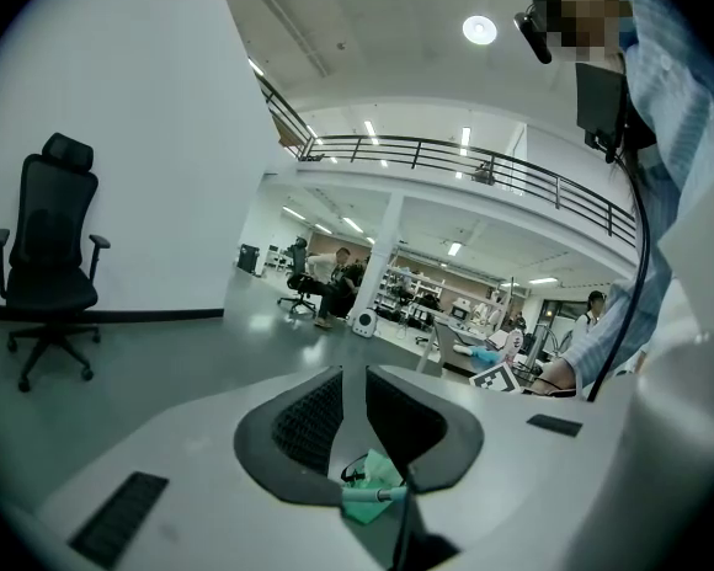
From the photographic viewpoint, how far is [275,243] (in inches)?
208.38

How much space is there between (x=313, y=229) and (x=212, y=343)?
4.997 m

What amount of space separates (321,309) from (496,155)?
4860 millimetres

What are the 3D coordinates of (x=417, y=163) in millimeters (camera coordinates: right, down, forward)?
(1254, -2469, 3245)

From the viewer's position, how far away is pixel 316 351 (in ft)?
6.703

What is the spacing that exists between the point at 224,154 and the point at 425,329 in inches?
145.29

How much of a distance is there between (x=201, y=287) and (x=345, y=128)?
728.7 cm

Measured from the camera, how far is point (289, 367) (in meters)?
1.546

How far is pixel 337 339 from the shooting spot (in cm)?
263.1

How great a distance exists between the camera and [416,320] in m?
3.291

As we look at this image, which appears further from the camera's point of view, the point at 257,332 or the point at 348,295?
the point at 348,295

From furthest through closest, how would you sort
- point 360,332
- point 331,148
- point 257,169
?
point 331,148, point 360,332, point 257,169

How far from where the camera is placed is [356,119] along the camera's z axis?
207.47 inches

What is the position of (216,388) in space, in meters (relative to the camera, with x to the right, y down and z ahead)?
(-0.908, 0.684, 0.952)

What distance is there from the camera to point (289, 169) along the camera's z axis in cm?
384.5

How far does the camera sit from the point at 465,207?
293.9cm

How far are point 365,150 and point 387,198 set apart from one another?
1274 mm

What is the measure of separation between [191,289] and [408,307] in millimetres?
3252

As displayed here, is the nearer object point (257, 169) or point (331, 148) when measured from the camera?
point (257, 169)

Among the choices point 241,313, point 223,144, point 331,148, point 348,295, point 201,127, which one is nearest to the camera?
point 201,127

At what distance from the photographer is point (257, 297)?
3150 millimetres

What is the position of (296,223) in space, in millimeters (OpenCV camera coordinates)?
(-1956, -1997, 5599)

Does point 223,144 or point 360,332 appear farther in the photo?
point 360,332
